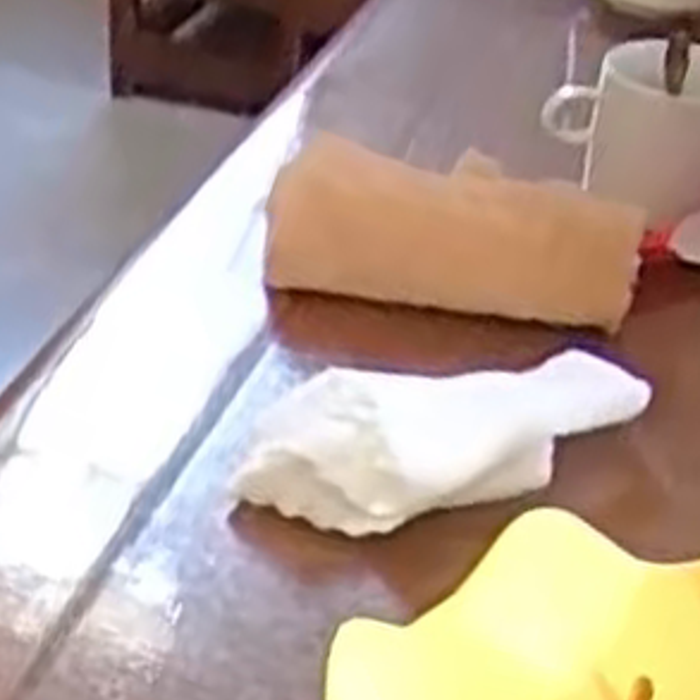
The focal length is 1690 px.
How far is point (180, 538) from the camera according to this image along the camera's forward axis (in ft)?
1.823

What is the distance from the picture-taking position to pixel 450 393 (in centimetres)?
59.9

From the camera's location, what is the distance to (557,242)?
2.325 ft

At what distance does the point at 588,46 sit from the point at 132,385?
16.70 inches

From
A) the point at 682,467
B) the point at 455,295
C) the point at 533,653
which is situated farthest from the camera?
the point at 455,295

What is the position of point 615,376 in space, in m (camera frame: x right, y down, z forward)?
(0.100, 0.010, 0.637)

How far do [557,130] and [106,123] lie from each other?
5.013ft

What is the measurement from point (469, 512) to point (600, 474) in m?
0.062

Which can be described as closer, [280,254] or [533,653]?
[533,653]

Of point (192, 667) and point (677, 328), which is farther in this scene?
point (677, 328)

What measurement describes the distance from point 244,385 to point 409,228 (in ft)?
0.365

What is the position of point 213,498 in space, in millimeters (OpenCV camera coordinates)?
(-46, 50, 567)

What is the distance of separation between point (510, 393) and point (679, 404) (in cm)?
9.8

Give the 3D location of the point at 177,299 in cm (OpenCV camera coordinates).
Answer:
(-10.3, -3.0, 102.7)

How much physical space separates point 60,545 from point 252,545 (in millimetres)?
522

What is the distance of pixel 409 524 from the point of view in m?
0.554

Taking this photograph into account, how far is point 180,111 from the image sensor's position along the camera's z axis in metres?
2.223

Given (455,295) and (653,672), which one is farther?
(455,295)

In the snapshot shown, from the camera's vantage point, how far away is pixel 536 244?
71.0cm

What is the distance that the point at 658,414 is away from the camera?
645mm

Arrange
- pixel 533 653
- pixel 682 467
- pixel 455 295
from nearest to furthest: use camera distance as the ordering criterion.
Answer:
1. pixel 533 653
2. pixel 682 467
3. pixel 455 295

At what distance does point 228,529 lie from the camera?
0.561m

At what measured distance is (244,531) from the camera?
560 mm
